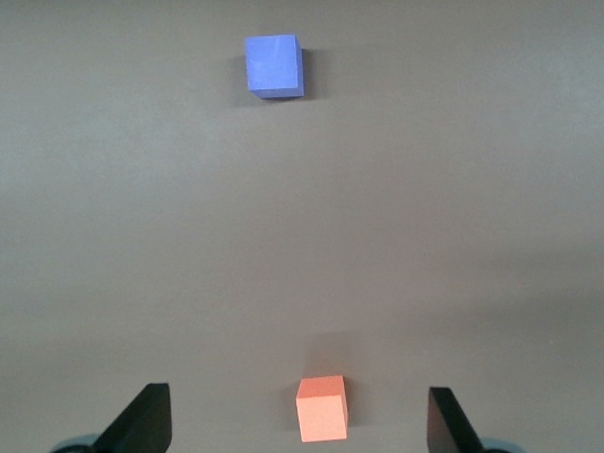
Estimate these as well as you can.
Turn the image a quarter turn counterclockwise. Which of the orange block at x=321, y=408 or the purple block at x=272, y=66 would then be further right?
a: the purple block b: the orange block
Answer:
b
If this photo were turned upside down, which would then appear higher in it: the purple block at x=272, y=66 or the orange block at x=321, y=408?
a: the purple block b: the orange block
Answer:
b
